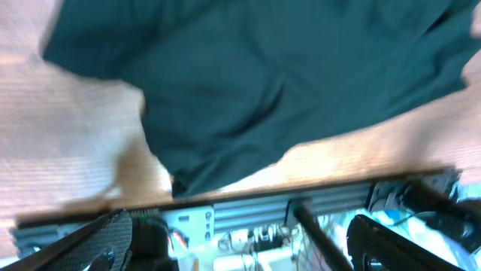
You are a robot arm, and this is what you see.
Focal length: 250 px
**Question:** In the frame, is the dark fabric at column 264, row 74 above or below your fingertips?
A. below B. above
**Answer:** B

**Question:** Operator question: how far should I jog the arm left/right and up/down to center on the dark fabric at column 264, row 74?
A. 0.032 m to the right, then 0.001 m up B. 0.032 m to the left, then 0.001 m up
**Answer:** A

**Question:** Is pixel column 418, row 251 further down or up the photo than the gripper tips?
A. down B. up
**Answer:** A

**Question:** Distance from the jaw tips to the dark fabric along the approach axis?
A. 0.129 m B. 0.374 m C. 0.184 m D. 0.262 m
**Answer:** D

